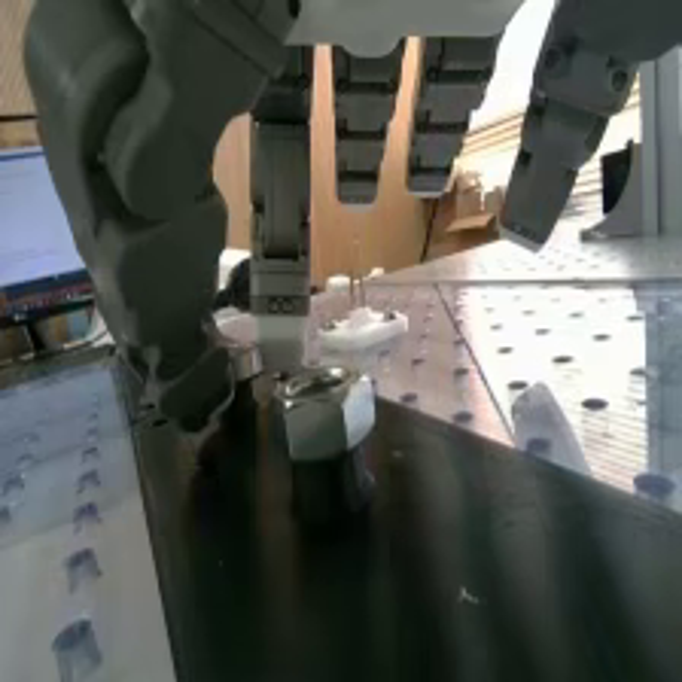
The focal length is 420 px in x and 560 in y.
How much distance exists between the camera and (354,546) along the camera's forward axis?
0.229ft

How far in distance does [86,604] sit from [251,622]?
0.143ft

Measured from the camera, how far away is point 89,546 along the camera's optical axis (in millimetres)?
100

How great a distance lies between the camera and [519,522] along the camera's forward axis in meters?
0.067

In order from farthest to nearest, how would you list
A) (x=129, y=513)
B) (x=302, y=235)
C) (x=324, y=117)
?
(x=324, y=117) > (x=302, y=235) > (x=129, y=513)

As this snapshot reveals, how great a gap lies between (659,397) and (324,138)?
112.90 inches

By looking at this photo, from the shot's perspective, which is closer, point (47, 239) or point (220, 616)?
point (220, 616)

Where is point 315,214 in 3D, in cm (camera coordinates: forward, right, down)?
(276.0, -20.0, -62.2)

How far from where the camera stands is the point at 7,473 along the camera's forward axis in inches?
6.19

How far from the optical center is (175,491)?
0.101 meters

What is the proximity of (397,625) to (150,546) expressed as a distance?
0.192 ft

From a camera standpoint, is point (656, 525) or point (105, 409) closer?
point (656, 525)

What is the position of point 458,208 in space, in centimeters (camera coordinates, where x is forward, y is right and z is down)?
(305.5, 82.6, -72.4)

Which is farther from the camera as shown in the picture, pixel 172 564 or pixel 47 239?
pixel 47 239

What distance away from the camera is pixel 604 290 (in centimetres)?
21.6

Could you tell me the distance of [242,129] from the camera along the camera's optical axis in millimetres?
2477

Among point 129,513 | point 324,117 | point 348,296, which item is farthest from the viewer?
point 324,117

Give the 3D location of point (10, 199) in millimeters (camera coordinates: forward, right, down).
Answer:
(831, -672, -212)

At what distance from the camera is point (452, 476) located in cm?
8.2

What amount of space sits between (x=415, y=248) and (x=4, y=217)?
108.16 inches

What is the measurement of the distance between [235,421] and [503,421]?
3.17 inches

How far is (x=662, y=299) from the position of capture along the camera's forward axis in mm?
182

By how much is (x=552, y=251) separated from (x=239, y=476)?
0.380 metres
